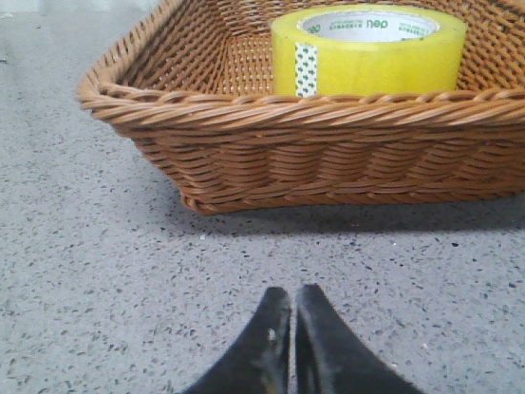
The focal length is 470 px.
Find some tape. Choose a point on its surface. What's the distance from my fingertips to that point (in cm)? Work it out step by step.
Where the fingertips would meet: at (289, 341), depth ≈ 11.6 cm
Tape: at (361, 49), depth ≈ 23.3 cm
Ahead = object depth - fingertip depth = 23.3 - 11.6 = 11.7 cm
Right of the fingertips ≈ 3.5 cm
Down from the fingertips ≈ -11.2 cm
Distance = √(ahead² + right² + down²) = √(11.7² + 3.5² + (-11.2)²) = 16.6 cm
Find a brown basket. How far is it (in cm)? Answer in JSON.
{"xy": [468, 138], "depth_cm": 18.3}
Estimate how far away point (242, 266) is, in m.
0.203
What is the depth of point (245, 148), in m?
0.187
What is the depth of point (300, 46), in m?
0.247
